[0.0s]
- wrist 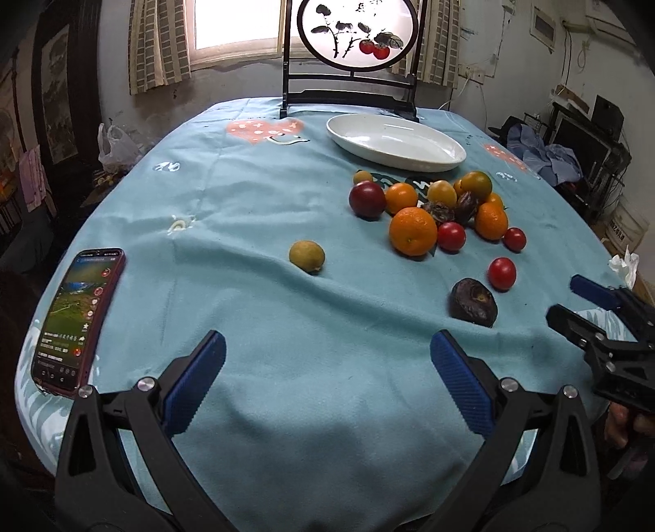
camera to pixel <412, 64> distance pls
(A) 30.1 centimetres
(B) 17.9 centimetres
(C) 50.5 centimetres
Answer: (C)
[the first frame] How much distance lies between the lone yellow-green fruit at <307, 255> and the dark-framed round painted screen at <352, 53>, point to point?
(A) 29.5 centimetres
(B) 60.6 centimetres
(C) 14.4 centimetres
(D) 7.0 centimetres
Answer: (B)
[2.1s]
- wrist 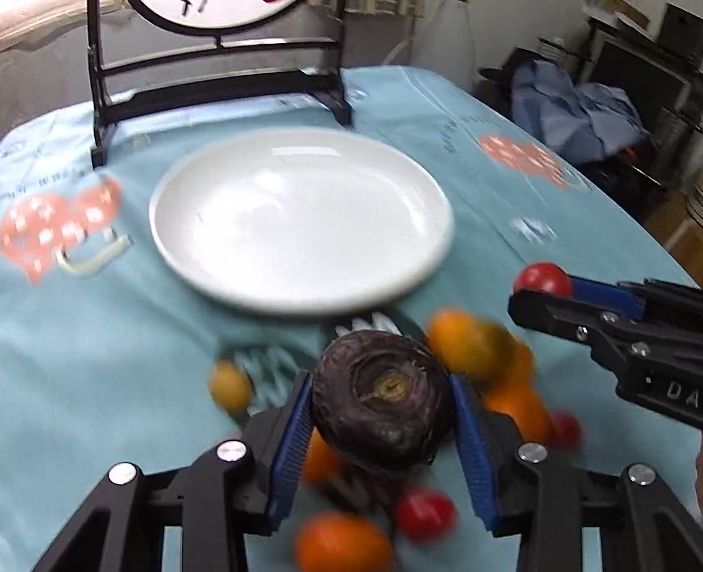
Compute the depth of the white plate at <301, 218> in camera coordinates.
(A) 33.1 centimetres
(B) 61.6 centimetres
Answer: (A)
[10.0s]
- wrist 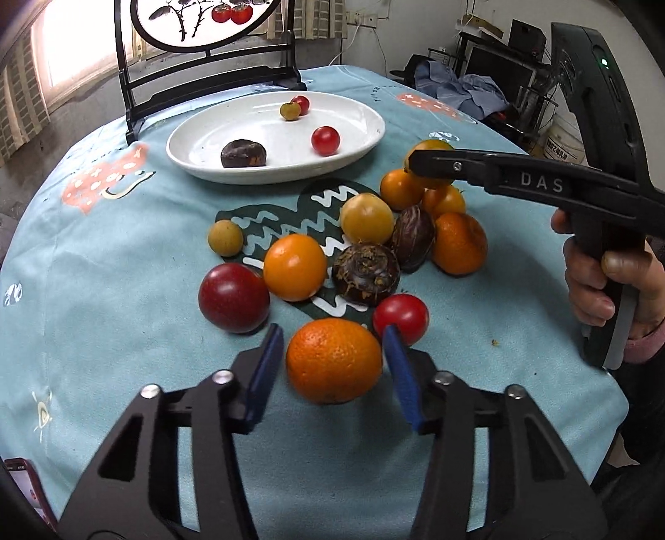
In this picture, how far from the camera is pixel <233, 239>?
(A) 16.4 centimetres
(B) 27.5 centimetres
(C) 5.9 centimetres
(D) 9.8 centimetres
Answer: (A)
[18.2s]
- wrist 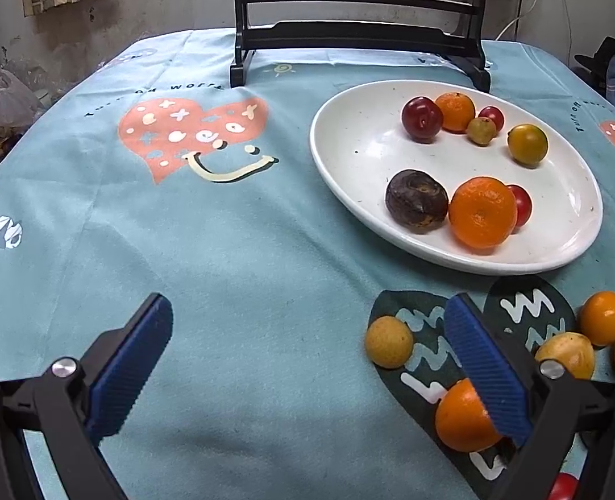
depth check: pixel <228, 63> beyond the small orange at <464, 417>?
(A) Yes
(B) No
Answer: (A)
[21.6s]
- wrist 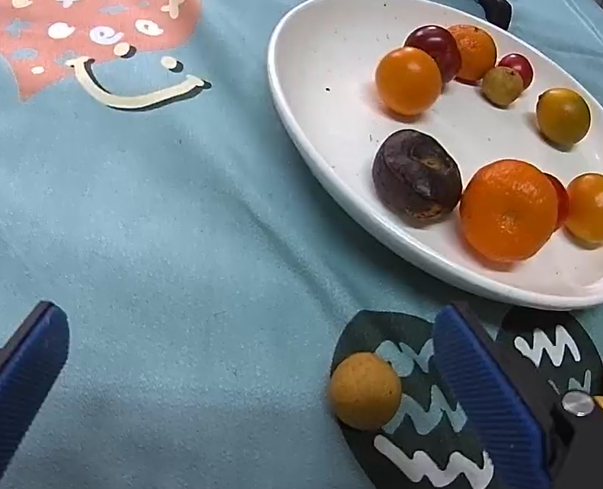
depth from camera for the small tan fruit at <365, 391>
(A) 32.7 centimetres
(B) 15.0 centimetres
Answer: (B)
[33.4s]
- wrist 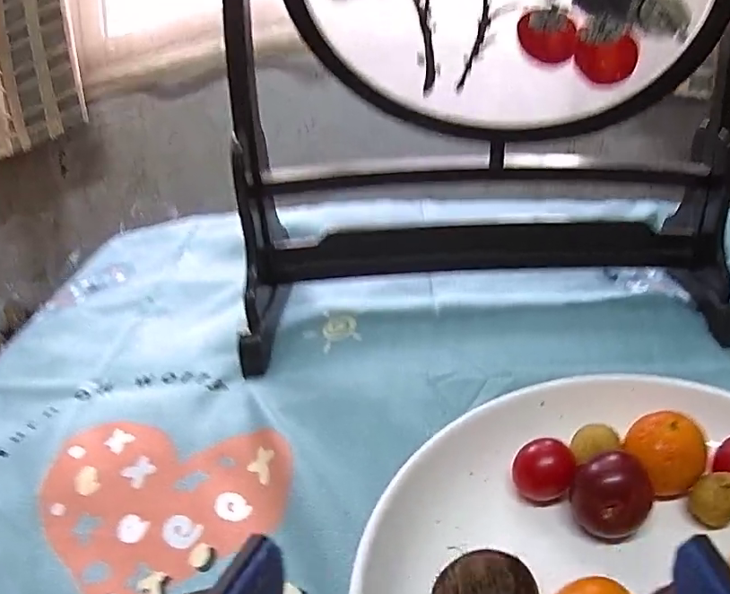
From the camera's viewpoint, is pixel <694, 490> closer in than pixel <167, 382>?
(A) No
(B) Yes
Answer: (B)
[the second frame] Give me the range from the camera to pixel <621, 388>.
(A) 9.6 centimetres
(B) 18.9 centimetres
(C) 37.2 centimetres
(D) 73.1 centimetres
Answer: (A)
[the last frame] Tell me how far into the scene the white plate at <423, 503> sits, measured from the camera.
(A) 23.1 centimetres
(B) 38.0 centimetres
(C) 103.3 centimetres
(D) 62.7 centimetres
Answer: (A)
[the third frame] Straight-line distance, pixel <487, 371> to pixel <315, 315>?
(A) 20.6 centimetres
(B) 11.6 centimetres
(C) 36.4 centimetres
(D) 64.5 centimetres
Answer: (B)
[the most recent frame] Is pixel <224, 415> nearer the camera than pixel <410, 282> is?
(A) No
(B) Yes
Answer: (B)
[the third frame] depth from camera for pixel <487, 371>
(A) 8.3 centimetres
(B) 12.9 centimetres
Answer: (B)
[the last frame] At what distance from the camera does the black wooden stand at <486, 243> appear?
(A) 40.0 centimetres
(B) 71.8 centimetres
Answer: (A)
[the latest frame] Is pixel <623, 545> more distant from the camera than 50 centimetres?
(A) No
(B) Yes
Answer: (A)
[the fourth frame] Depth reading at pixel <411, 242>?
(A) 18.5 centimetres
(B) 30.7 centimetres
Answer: (A)
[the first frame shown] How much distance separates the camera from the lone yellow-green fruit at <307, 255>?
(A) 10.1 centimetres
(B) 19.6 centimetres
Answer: (B)
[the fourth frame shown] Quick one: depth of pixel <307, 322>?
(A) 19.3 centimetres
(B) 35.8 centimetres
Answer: (A)
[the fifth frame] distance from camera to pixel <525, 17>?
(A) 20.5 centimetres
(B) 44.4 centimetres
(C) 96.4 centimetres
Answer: (B)
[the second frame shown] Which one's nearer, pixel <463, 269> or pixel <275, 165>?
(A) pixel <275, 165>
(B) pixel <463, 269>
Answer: (B)
